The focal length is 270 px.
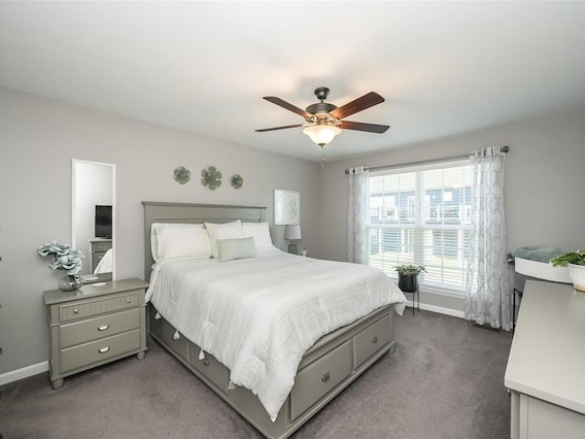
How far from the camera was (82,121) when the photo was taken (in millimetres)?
2786

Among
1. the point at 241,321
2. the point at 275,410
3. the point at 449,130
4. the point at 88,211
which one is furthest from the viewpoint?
the point at 449,130

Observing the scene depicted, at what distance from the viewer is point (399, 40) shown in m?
1.67

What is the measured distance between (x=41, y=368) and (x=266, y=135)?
3.36 metres

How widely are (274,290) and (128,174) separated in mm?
2297

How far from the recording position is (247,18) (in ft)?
5.03

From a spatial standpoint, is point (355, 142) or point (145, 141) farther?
point (355, 142)

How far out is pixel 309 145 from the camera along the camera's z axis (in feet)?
13.5

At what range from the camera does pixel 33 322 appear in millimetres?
2532

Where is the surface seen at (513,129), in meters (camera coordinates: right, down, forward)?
(2.73, -1.11, 3.19)

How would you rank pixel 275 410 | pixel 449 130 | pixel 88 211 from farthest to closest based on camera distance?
1. pixel 449 130
2. pixel 88 211
3. pixel 275 410

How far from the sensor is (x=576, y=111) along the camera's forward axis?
276 centimetres

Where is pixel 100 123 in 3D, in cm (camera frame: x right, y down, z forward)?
(-201, -101, 289)

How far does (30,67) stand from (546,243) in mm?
5216

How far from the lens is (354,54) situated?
5.97ft

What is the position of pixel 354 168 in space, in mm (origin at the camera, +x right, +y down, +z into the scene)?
(1120, -906, 4716)

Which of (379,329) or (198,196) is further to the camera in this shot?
(198,196)

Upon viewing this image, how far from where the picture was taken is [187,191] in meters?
3.59

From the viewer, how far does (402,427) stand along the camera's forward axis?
1.77 m

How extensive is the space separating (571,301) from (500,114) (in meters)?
2.25

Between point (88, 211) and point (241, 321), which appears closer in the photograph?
point (241, 321)

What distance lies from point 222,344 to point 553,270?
255 cm

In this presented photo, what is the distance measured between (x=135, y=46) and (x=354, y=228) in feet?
12.6
